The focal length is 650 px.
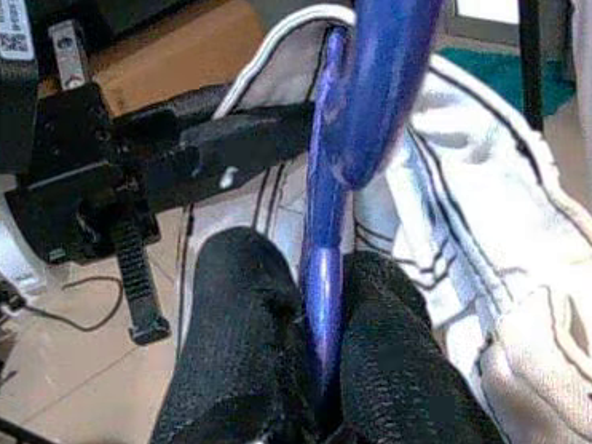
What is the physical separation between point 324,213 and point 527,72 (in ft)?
2.395

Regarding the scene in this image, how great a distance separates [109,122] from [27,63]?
50 mm

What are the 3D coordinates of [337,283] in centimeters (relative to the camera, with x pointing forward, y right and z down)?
(7.7, 0.5, 0.7)

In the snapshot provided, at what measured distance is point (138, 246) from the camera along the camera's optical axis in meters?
0.206

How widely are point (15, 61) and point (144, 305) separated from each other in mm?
84

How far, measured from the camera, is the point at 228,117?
0.196 metres

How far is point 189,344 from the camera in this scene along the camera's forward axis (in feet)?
0.235

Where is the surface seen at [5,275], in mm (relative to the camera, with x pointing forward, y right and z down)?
(203, -96, 18)

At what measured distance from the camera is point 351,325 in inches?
2.95

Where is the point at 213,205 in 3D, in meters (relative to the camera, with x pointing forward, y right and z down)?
(0.210, -0.028, -0.006)

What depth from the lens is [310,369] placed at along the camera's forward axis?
2.74 inches

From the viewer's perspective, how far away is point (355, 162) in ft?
0.213

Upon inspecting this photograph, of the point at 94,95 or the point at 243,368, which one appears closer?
the point at 243,368

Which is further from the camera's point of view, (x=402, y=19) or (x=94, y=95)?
(x=94, y=95)

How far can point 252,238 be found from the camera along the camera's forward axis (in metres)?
0.090

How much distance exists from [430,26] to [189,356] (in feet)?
0.137

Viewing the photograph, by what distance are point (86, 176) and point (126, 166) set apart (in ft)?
0.042

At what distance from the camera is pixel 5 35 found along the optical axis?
154mm

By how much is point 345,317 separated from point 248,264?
0.014m

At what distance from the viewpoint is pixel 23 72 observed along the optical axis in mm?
152

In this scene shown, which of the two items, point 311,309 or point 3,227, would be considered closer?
point 311,309
